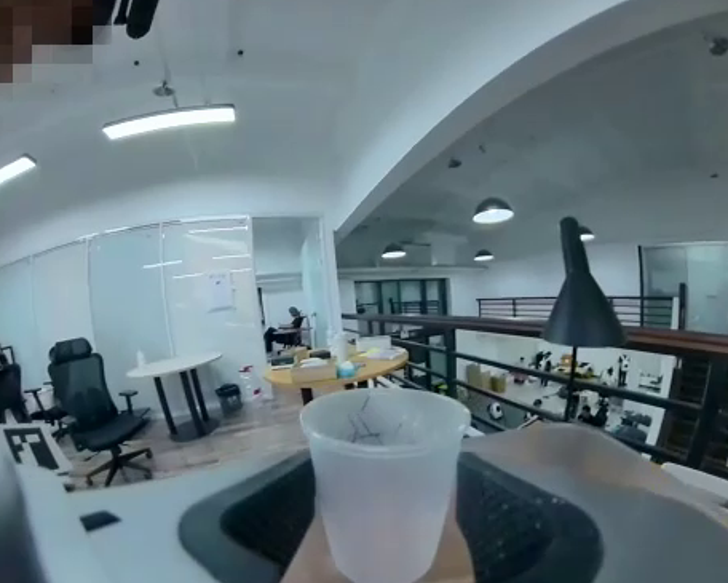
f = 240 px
### Between the point at (312,460) and the point at (227,379), which is at greater depth?
the point at (227,379)

### Tell me how far into the scene the point at (406,289) sits, measured from the camera. Give it in m.
5.49 m

### I'd like to know the distance between the point at (224,441) and the point at (482,218). Give it in m.
3.86 m

### If you measured from the camera, would the point at (361,198) or the point at (482,218) be closer?
the point at (361,198)

### Judging from the image, how far is the point at (227,379) from the point at (302,384) in m?
2.13 m

